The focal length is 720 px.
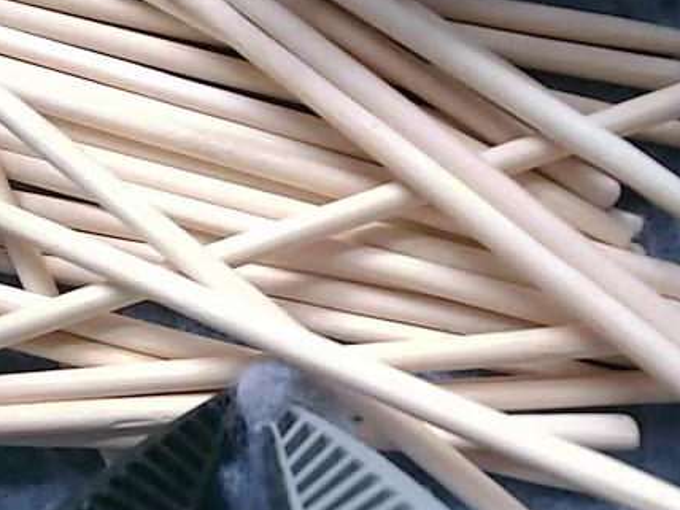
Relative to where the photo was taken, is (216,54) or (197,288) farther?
(216,54)

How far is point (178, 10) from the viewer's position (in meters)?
0.139

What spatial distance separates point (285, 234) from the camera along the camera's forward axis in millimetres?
124

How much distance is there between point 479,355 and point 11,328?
0.266ft

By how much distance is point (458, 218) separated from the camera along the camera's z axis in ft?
0.388

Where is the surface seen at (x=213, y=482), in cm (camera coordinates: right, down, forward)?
(-1.8, 3.2, 9.9)

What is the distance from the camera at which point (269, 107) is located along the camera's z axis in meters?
0.140

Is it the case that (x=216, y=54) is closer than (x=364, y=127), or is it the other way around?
(x=364, y=127)

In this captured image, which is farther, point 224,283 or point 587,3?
point 587,3

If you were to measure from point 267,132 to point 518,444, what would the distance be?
7.4 cm

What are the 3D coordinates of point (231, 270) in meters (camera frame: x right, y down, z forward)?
(-0.018, 0.003, 0.119)

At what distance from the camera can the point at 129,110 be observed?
0.447 feet

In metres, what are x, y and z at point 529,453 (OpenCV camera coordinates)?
(0.025, 0.027, 0.098)

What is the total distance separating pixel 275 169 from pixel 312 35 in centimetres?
2.4

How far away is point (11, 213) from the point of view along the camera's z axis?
12.5 centimetres

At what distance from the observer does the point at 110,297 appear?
0.122 m

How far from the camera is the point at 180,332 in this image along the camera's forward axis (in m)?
0.130

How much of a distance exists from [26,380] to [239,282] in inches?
1.76

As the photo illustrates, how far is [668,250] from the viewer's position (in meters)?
0.136

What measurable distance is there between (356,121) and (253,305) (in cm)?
3.6

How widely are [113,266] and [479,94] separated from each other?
2.81 inches
